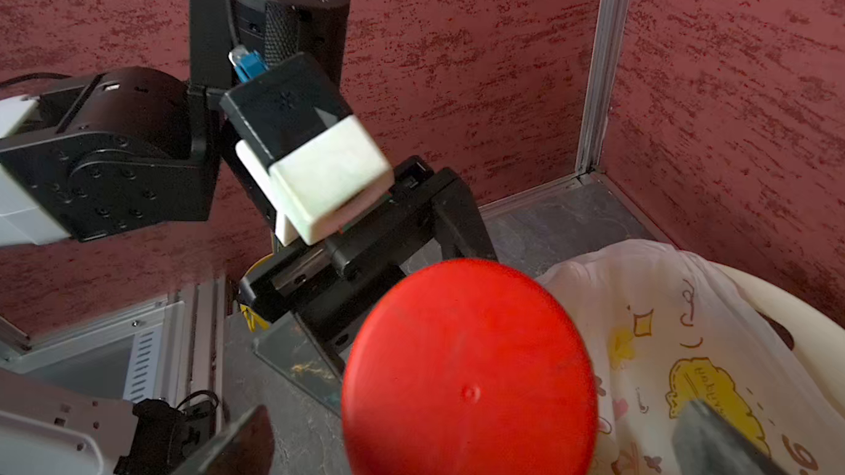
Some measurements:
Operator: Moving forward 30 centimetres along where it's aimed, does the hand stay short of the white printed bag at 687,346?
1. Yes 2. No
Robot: 2
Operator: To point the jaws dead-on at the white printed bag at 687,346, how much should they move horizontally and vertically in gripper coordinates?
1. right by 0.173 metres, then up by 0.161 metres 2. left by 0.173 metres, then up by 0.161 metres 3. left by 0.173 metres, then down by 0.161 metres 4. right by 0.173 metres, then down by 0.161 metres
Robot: 4
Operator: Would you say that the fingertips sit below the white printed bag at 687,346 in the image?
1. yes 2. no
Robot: 1
